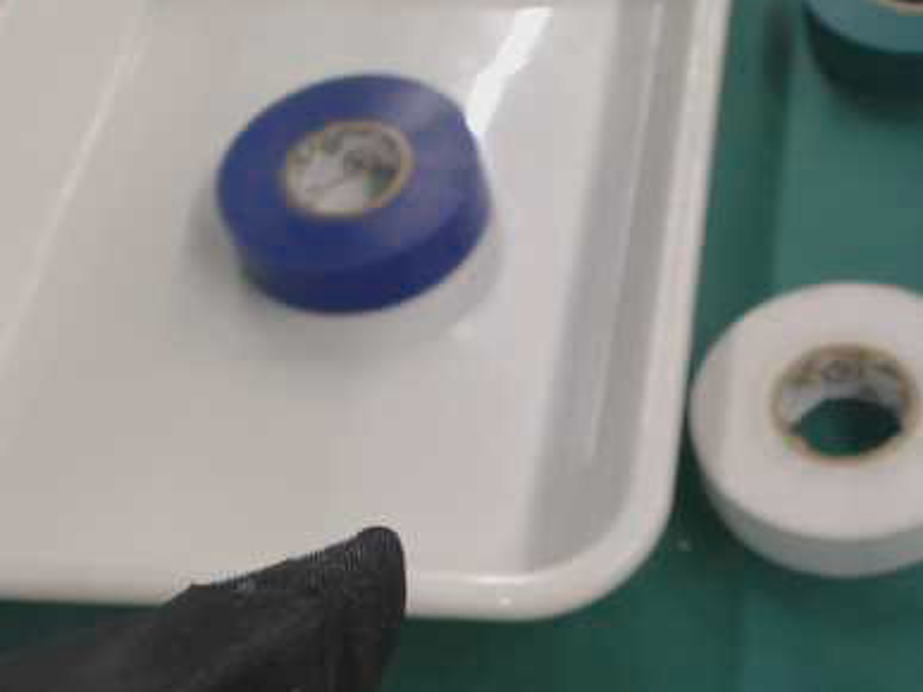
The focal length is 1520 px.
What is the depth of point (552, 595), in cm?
32.1
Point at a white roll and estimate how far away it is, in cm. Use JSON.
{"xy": [866, 514], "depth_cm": 35.0}
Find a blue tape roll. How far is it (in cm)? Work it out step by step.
Pixel: (351, 189)
Edges: (233, 242), (475, 146)
Span in the image = √((475 − 233)² + (242 − 146)²) = 260 px
True span ≈ 7.1 cm
Distance = focal length × true span / span in the image = 1520 × 7.1 / 260 = 41.5 cm
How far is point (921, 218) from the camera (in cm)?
42.0
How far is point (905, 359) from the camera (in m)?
0.37
